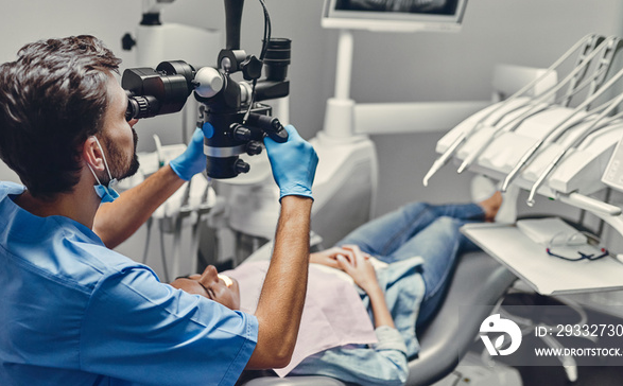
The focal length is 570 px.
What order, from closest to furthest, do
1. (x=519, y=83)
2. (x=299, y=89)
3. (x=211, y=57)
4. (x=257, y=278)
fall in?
(x=257, y=278)
(x=211, y=57)
(x=519, y=83)
(x=299, y=89)

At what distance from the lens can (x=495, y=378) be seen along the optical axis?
189cm

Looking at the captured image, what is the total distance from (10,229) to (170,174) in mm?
469

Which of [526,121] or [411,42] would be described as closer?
[526,121]

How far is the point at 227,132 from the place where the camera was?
100 cm

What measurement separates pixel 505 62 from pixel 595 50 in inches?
36.0

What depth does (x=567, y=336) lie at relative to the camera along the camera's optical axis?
2399 mm

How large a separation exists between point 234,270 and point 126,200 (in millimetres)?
428

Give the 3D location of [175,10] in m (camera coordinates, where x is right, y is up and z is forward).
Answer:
(-0.49, 0.66, 2.05)

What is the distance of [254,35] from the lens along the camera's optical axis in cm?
115

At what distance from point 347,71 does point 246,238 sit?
0.74m

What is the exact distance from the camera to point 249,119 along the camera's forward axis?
1.04 m

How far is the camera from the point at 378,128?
2.28m

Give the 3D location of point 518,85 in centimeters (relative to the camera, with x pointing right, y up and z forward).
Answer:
(79, 41, 222)

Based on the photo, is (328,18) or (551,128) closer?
(551,128)

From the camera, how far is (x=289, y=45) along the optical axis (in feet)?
3.55

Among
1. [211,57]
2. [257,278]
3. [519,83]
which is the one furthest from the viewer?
[519,83]

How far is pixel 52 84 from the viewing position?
2.65 feet

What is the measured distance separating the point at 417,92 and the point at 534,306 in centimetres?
114

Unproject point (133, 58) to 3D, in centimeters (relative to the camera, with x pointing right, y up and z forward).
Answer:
(-61, 46, 194)

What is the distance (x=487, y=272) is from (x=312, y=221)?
0.65m

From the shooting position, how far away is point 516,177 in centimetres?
160
